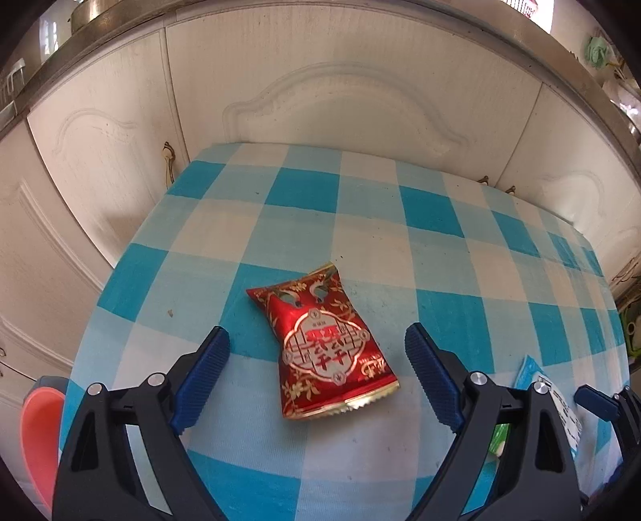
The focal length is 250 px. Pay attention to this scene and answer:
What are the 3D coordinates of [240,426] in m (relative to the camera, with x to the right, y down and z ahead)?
(-0.036, 0.077, 0.093)

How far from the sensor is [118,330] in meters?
0.112

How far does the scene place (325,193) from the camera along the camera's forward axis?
0.197 m

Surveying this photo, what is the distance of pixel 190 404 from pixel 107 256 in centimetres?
68.8

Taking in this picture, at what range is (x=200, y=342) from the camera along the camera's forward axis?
0.117m

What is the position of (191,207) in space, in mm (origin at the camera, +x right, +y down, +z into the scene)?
(-102, -44, 179)

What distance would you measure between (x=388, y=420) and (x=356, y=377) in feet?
0.105

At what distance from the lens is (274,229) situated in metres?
0.169

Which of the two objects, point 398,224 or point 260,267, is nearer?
point 260,267

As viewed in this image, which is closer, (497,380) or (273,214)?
(497,380)

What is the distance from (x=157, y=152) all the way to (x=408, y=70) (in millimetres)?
312

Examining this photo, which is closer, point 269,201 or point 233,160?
point 269,201

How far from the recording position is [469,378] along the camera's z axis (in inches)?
2.63

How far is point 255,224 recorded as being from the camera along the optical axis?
0.171 m

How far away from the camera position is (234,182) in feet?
0.658

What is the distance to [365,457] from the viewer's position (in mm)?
88

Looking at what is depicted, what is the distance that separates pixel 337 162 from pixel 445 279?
0.150 meters
